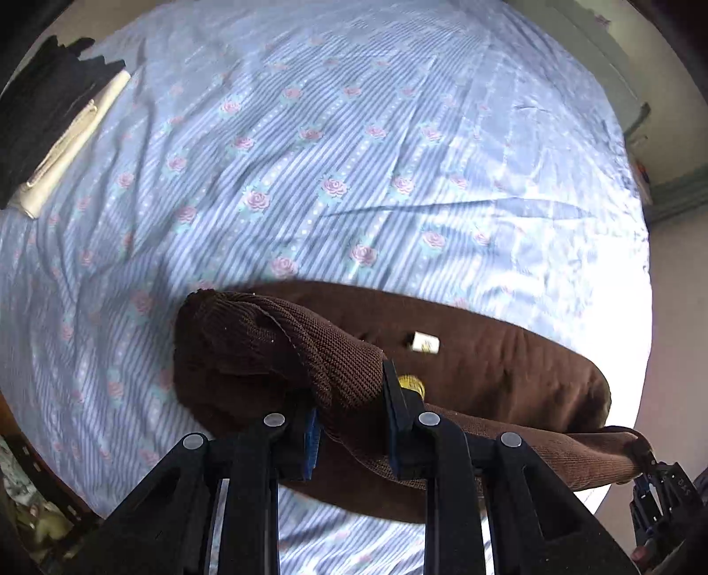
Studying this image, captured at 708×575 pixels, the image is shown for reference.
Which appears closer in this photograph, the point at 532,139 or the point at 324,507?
the point at 324,507

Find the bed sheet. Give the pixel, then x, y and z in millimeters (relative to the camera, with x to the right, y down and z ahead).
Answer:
(354,176), at (3, -121, 246)

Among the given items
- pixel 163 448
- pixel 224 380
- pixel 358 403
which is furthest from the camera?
pixel 163 448

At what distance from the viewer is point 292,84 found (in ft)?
0.808

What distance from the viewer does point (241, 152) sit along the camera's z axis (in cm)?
22.7

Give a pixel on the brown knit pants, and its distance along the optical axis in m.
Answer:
(508, 367), 0.227 m

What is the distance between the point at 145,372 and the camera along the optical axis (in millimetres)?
192

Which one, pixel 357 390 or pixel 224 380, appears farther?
pixel 224 380

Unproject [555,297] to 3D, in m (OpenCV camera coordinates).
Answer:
(0.270, -0.006, 0.288)

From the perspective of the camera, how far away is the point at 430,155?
267 mm

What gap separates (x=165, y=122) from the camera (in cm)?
21.3

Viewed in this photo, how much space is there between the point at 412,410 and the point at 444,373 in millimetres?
146

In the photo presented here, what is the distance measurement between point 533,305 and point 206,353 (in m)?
0.338

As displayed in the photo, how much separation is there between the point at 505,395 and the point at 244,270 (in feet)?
0.873

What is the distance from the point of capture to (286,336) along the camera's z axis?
0.108 m

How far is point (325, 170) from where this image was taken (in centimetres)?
24.1

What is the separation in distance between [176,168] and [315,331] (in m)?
0.244

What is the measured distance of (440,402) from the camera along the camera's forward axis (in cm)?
21.1

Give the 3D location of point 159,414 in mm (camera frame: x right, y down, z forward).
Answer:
(-177, 104, 191)
